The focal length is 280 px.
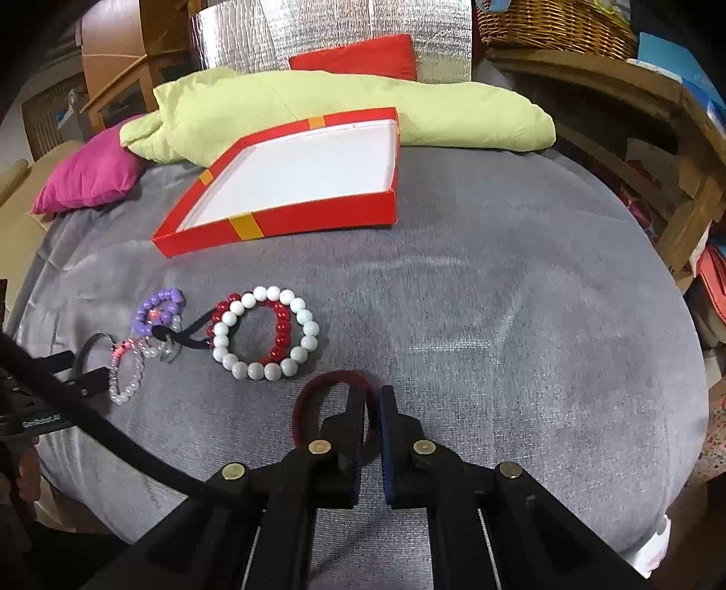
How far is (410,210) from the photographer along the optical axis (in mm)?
243

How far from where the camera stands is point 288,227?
0.716ft

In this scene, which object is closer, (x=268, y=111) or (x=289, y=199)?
(x=289, y=199)

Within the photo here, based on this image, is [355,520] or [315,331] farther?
[315,331]

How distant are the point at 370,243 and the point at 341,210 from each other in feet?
0.115

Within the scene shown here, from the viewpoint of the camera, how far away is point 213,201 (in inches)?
11.67

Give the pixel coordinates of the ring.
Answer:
[333,409]

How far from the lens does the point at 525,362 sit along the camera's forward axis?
0.472ft

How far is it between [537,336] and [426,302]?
3.00 inches

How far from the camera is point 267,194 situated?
276 millimetres

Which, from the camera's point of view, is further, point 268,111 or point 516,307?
point 268,111

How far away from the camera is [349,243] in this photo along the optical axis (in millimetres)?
213

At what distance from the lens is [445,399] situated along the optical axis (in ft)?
0.451

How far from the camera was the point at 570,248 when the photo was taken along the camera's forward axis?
0.204m

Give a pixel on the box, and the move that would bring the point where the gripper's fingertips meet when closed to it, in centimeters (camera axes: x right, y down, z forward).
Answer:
(317, 217), offset (-4.1, -11.8, 8.1)

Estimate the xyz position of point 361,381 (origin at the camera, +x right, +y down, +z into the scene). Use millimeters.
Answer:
(-3, 32, 144)

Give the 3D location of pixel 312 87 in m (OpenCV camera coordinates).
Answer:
(-0.089, -0.377, 0.328)

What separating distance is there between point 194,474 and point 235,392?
5.8 centimetres

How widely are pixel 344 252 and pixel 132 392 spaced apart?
0.199 meters
